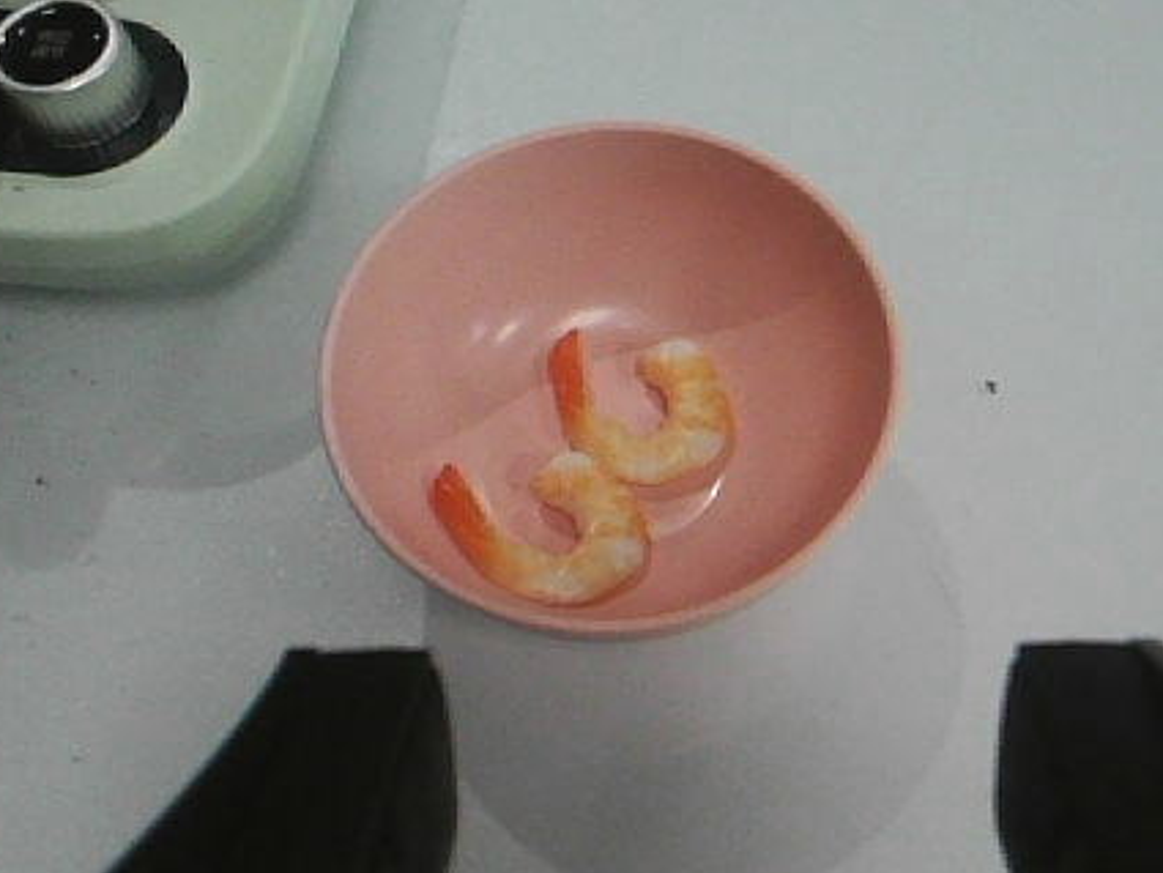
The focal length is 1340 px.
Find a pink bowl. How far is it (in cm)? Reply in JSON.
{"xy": [628, 233], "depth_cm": 35.6}
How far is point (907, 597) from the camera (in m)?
0.34
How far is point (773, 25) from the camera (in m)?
0.44
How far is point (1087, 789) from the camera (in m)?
0.09
